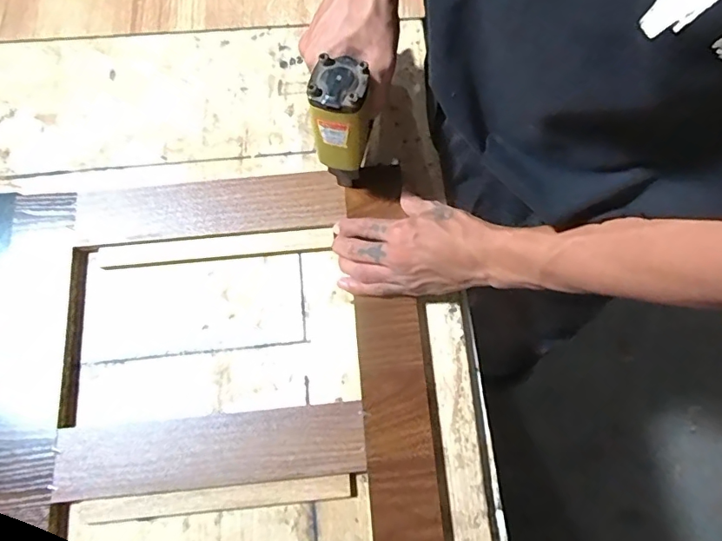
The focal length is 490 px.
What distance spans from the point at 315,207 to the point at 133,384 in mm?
240

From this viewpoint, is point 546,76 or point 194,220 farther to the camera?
point 194,220

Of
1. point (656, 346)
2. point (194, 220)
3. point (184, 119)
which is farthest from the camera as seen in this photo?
point (656, 346)

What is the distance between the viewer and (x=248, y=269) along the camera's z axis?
505 mm

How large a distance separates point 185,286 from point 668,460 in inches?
49.99

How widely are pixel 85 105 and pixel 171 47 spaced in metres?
0.117

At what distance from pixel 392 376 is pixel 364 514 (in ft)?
0.400

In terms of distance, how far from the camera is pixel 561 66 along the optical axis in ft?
0.846

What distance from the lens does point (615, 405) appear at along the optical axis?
1.251 metres

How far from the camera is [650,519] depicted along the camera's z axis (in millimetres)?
1167

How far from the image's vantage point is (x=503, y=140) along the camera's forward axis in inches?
14.14

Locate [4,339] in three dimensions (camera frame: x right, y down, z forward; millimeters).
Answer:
(-328, 63, 474)

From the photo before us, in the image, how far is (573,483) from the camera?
1219 millimetres

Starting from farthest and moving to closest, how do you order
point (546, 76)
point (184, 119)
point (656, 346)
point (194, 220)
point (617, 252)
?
point (656, 346), point (184, 119), point (194, 220), point (617, 252), point (546, 76)

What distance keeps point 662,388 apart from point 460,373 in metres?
1.053

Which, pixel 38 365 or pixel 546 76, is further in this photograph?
pixel 38 365

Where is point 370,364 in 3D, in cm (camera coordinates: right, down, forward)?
(0.9, 8.7, 45.6)

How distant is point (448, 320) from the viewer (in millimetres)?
482

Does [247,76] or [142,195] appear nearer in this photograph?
[142,195]

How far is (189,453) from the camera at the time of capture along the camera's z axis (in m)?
0.444

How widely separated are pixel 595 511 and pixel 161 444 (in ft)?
3.781

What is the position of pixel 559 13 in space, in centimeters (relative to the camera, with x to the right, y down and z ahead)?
(9.8, -12.7, 23.9)

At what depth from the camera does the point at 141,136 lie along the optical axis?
552 mm
